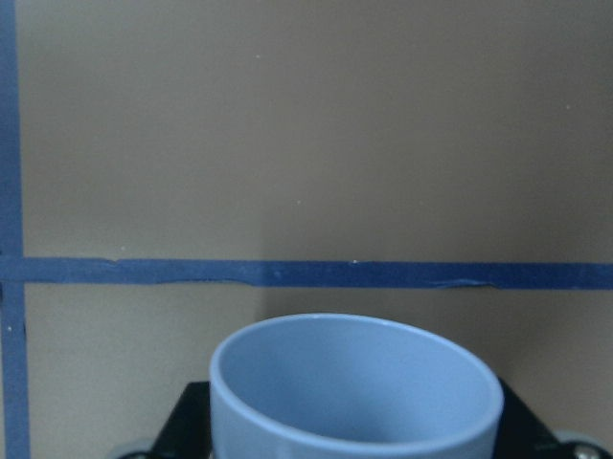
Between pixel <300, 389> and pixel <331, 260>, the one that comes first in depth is pixel <300, 389>.
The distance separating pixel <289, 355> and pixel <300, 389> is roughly 1.1 cm.
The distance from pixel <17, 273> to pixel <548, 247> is 20.0 cm.
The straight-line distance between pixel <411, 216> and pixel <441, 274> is 2.4 cm.
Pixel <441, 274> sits 16.4 cm from the camera.
